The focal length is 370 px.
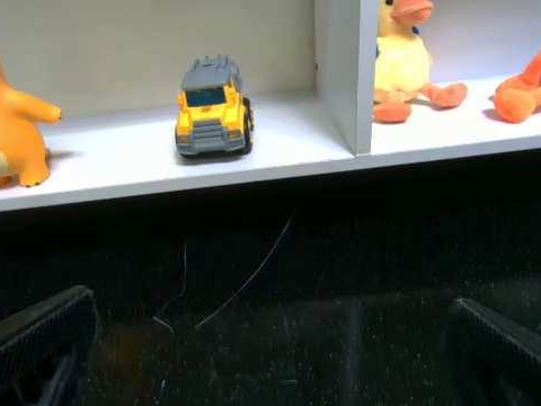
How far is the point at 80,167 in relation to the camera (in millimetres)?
328

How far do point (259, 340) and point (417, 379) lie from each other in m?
0.11

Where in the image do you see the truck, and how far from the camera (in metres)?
(212,107), 0.291 metres

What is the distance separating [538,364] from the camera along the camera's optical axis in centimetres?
6.8

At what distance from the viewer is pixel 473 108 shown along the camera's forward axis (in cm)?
34.5

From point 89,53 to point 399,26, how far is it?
1.108ft

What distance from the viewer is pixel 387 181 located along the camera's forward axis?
0.44 m

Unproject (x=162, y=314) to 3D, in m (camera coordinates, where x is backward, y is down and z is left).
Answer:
(-0.298, 0.092, 0.089)

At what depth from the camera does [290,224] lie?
1.264 feet

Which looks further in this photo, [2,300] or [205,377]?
[2,300]

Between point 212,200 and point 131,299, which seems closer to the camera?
point 131,299

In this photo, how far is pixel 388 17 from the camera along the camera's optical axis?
335mm

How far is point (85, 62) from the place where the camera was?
420 millimetres

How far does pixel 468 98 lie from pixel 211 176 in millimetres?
271

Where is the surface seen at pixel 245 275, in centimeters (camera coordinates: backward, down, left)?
(-32.7, 6.5, 2.3)

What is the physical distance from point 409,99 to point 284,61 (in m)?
0.15

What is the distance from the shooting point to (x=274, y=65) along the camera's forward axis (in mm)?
441

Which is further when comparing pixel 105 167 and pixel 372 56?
pixel 105 167
